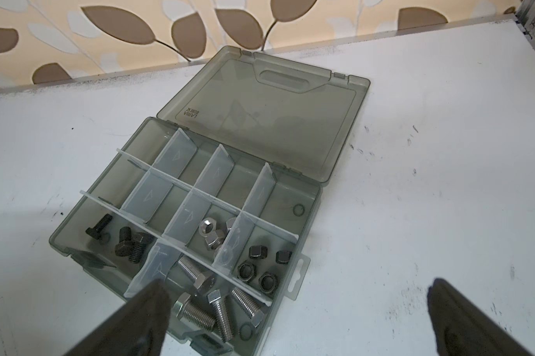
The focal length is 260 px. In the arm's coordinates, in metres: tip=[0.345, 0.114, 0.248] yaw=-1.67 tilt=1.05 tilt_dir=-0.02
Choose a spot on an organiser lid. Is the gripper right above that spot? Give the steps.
Organiser lid: pixel (272, 106)
Spot straight below the gripper: (324, 316)
Offset right in the image ≈ -0.070 m
Offset up in the image ≈ 0.283 m
Image right, in the arm's axes = (cos(yaw), sin(yaw)) = (cos(-1.67), sin(-1.67)) = (-0.099, -0.995)
Image up, in the arm's axes = (-sin(yaw), cos(yaw)) = (0.995, -0.099)
Move = offset right · image right + offset up · image up = -0.070 · (-0.099, -0.995) + 0.283 · (0.995, -0.099) = (0.289, 0.042) m
Target = tip + move = (0.345, 0.114) + (0.289, 0.042) = (0.634, 0.156) m
Length of the move = √(0.289² + 0.042²) = 0.292 m
Lined up (within 0.02 m)? 0.292 ≥ 0.02, so no
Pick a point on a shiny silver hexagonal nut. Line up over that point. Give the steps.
Shiny silver hexagonal nut: pixel (210, 239)
Spot straight below the gripper: (324, 316)
Offset right in the image ≈ -0.140 m
Offset up in the image ≈ 0.078 m
Image right, in the arm's axes = (cos(yaw), sin(yaw)) = (cos(-1.67), sin(-1.67)) = (-0.099, -0.995)
Image up, in the arm's axes = (-sin(yaw), cos(yaw)) = (0.995, -0.099)
Move = offset right · image right + offset up · image up = -0.140 · (-0.099, -0.995) + 0.078 · (0.995, -0.099) = (0.091, 0.132) m
Target = tip + move = (0.345, 0.114) + (0.091, 0.132) = (0.436, 0.246) m
Length of the move = √(0.091² + 0.132²) = 0.160 m
Lined up before the move (within 0.02 m)? 0.160 ≥ 0.02, so no
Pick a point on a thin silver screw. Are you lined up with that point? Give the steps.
Thin silver screw: pixel (215, 297)
Spot straight below the gripper: (324, 316)
Offset right in the image ≈ -0.119 m
Offset up in the image ≈ 0.016 m
Image right, in the arm's axes = (cos(yaw), sin(yaw)) = (cos(-1.67), sin(-1.67)) = (-0.099, -0.995)
Image up, in the arm's axes = (-sin(yaw), cos(yaw)) = (0.995, -0.099)
Move = offset right · image right + offset up · image up = -0.119 · (-0.099, -0.995) + 0.016 · (0.995, -0.099) = (0.028, 0.117) m
Target = tip + move = (0.345, 0.114) + (0.028, 0.117) = (0.373, 0.231) m
Length of the move = √(0.028² + 0.117²) = 0.120 m
Lined up (within 0.02 m)? 0.120 ≥ 0.02, so no
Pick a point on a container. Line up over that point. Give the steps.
Container: pixel (236, 152)
Spot straight below the gripper: (324, 316)
Offset right in the image ≈ -0.111 m
Offset up in the image ≈ 0.183 m
Image right, in the arm's axes = (cos(yaw), sin(yaw)) = (cos(-1.67), sin(-1.67)) = (-0.099, -0.995)
Image up, in the arm's axes = (-sin(yaw), cos(yaw)) = (0.995, -0.099)
Move = offset right · image right + offset up · image up = -0.111 · (-0.099, -0.995) + 0.183 · (0.995, -0.099) = (0.193, 0.092) m
Target = tip + move = (0.345, 0.114) + (0.193, 0.092) = (0.538, 0.206) m
Length of the move = √(0.193² + 0.092²) = 0.214 m
Lined up before the move (within 0.02 m)? 0.214 ≥ 0.02, so no
